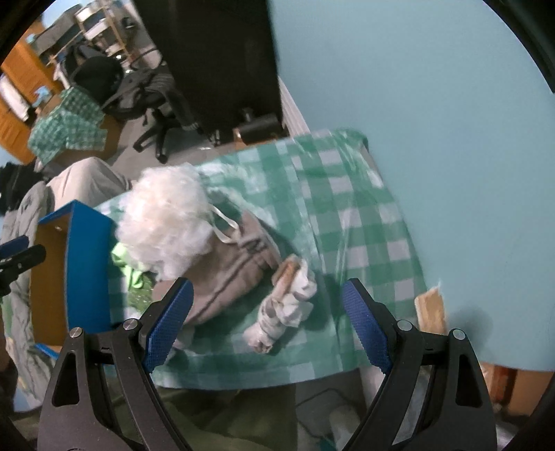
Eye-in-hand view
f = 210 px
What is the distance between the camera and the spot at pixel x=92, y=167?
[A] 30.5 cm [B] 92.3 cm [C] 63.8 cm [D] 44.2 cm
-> B
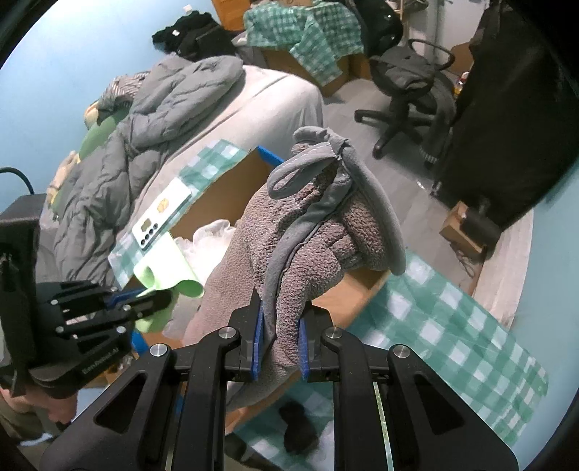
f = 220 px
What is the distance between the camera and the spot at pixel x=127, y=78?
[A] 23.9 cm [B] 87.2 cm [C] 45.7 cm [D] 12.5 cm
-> B
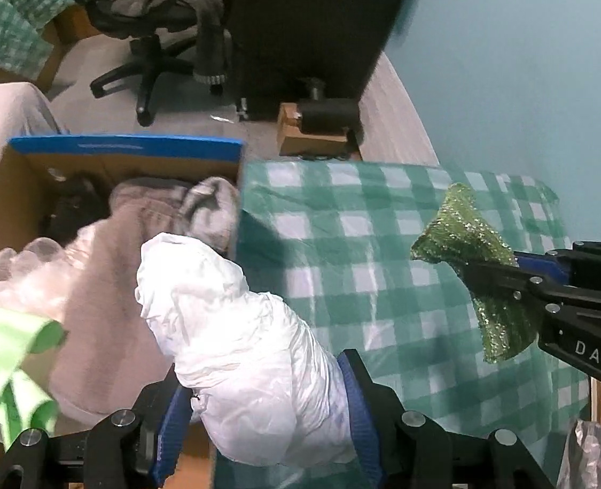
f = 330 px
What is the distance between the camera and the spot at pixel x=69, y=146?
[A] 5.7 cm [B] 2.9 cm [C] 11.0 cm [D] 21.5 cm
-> D
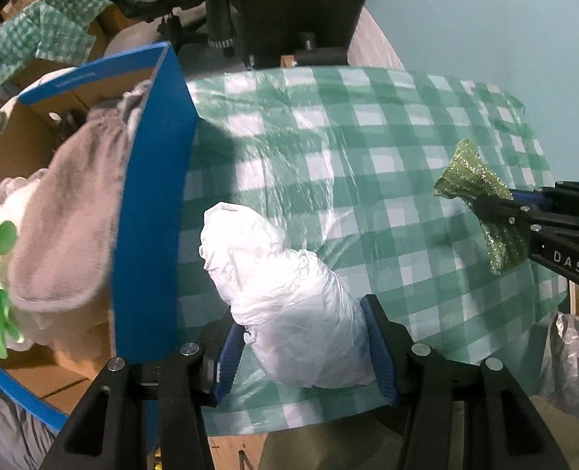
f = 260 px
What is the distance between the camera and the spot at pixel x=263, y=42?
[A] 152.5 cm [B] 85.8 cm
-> B
